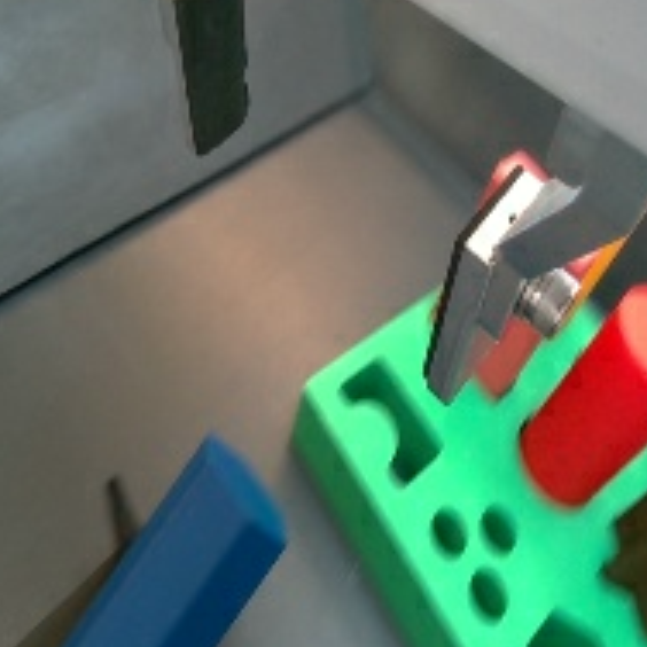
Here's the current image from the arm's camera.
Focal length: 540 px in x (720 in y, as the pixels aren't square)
Which has the lower depth value, the spot at pixel (366, 80) or the spot at pixel (486, 559)? Use a full sentence. -> Of the two, the spot at pixel (366, 80) and the spot at pixel (486, 559), the one nearest the camera is the spot at pixel (486, 559).
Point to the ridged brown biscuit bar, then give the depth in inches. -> I can't spot any ridged brown biscuit bar.
How far is the green board near (600, 597) from me, looking through this camera? Use a full sentence. -> Measured from the camera, the green board near (600, 597) is 12.3in away.
Tell me: the bar near (163, 600) or the spot at pixel (511, 280), which is nearer the camera? Use a full sentence. -> In this photo, of the bar near (163, 600) and the spot at pixel (511, 280), the one closer to the camera is the spot at pixel (511, 280).
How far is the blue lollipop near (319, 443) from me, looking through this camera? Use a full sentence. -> I'd need a view that shows the blue lollipop, and this one doesn't.
For this photo, is the spot at pixel (335, 98) or the spot at pixel (53, 524) closer to the camera? Use a full sentence. -> Of the spot at pixel (335, 98) and the spot at pixel (53, 524), nearest the camera position is the spot at pixel (53, 524).
